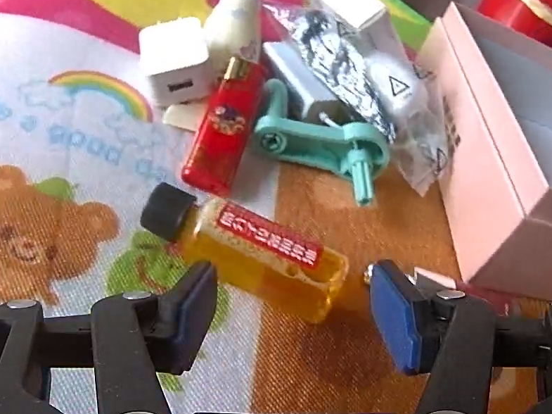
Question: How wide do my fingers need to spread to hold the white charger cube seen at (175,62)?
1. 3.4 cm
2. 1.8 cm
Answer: 1.

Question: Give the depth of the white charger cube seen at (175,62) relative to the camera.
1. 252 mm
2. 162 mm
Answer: 1.

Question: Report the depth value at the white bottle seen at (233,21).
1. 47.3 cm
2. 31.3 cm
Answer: 2.

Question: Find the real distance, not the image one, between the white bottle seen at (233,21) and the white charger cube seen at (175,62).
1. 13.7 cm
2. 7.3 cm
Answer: 2.

